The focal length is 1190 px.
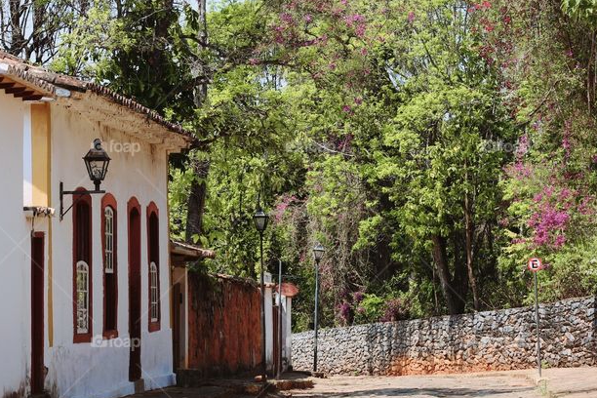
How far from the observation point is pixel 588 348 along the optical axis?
105 feet

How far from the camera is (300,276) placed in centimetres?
4744

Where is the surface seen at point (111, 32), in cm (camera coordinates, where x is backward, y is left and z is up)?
(-2410, 381, 339)

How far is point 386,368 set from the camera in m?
38.7

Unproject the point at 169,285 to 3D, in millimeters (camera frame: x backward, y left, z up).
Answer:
(-22913, 2489, -1661)

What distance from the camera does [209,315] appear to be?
26.9 m

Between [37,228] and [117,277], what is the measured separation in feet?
12.4

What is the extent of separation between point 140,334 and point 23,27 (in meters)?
11.3

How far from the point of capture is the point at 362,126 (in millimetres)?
35935

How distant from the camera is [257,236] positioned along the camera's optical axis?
45514mm

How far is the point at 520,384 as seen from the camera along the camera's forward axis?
2632 centimetres

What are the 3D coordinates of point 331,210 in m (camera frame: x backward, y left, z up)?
(-37.31, -1.03, -0.35)

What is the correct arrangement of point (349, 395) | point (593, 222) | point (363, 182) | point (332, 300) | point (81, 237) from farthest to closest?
point (332, 300), point (363, 182), point (593, 222), point (349, 395), point (81, 237)

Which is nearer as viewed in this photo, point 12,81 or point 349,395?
point 12,81

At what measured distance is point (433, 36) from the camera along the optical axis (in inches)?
1373

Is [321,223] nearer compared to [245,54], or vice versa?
[245,54]

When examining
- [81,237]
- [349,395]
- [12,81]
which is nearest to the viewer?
[12,81]

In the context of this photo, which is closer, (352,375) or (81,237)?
(81,237)

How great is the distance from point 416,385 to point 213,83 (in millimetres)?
8512

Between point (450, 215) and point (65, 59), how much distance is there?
1476 cm

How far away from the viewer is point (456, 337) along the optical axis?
36433mm

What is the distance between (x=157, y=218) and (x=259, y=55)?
5.01 meters

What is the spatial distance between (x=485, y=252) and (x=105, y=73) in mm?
18230
